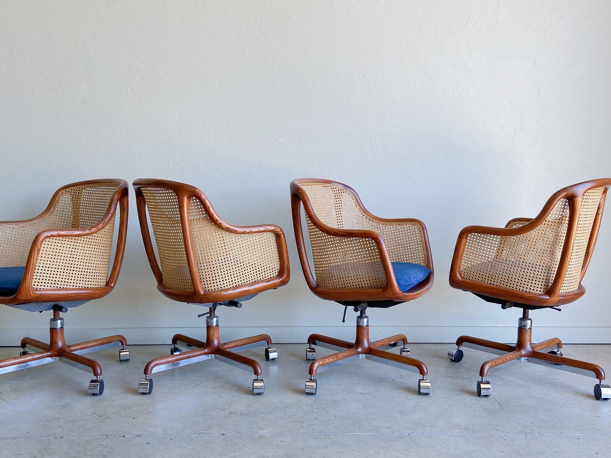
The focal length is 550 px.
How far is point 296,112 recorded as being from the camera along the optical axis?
10.7 ft

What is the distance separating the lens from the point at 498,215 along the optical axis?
10.9 ft

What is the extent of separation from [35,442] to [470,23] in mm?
3041

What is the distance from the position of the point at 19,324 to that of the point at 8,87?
54.9 inches

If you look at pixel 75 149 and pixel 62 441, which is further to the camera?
pixel 75 149

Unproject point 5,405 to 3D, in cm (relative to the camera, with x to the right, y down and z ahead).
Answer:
(-128, 75, 232)

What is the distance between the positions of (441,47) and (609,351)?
2.01 metres

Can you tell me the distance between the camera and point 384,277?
2519 millimetres

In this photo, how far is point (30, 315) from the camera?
3247 millimetres

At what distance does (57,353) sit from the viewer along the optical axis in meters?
2.70

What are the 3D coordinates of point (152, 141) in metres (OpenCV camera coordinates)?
(-0.91, -0.52, 3.24)

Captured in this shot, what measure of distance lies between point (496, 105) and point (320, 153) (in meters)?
1.08

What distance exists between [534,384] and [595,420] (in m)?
0.42

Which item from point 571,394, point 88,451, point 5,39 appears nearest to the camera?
point 88,451

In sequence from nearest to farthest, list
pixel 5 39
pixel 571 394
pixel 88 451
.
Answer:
pixel 88 451 → pixel 571 394 → pixel 5 39

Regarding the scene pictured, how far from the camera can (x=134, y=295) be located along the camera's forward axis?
3.29 meters

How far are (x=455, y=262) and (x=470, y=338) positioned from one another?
0.53 meters

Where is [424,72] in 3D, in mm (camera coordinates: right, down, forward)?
(698, -924, 3262)

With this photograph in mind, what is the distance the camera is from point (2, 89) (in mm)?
3172

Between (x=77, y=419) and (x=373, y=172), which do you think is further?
(x=373, y=172)

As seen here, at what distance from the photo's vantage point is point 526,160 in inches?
131

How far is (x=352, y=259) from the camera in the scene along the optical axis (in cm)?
260

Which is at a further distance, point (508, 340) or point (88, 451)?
point (508, 340)
